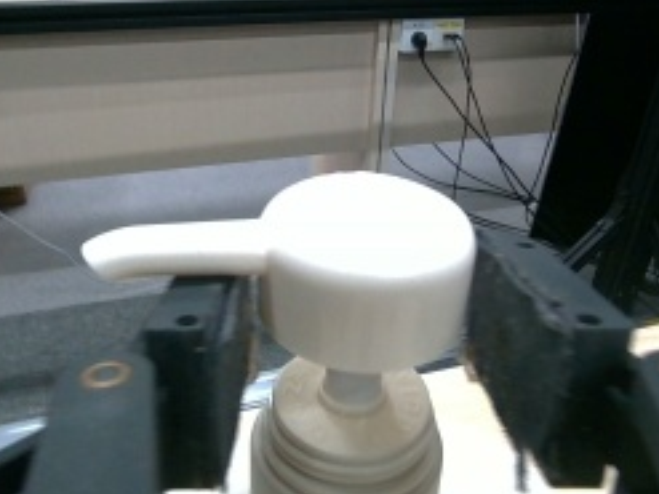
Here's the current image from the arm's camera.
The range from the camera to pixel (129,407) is 0.06 m.
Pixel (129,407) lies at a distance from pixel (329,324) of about 0.03 m.
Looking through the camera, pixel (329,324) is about 0.09 m away.
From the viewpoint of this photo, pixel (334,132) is 1.55 m away.
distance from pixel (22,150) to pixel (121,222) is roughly 0.58 m
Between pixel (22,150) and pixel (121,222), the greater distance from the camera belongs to pixel (121,222).
